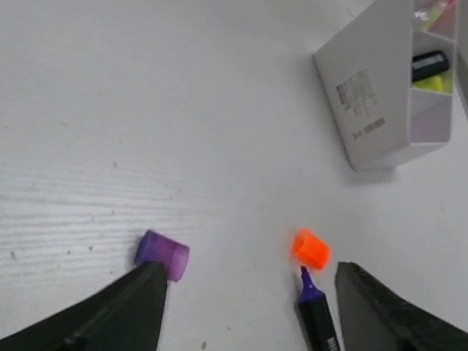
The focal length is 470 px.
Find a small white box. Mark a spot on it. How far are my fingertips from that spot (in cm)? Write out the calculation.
Where the fingertips would meet: at (249, 270), depth: about 14.9 cm
Small white box: at (391, 123), depth: about 44.6 cm
Forward = object depth - fingertip depth = 44.6 - 14.9 = 29.7 cm
Right of the fingertips: about 12.5 cm
Down from the fingertips: about -10.9 cm
Total distance = sqrt(forward^2 + right^2 + down^2) = sqrt(29.7^2 + 12.5^2 + (-10.9)^2) = 34.0 cm
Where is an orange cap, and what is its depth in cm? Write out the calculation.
Location: (309, 251)
Edges: (294, 238), (326, 262)
Apparent size = sqrt((326 - 294)^2 + (262 - 238)^2) = 40 px
Actual size: about 3.5 cm
Distance from the camera = focal length * actual size / apparent size = 470 * 3.5 / 40 = 41.1 cm
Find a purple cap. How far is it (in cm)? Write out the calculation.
Location: (158, 248)
Edges: (138, 245), (186, 266)
Apparent size = sqrt((186 - 138)^2 + (266 - 245)^2) = 52 px
Actual size: about 3.4 cm
Distance from the camera = focal length * actual size / apparent size = 470 * 3.4 / 52 = 30.7 cm
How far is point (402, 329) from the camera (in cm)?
8.8
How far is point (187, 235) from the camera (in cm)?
33.3
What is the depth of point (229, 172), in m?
0.378
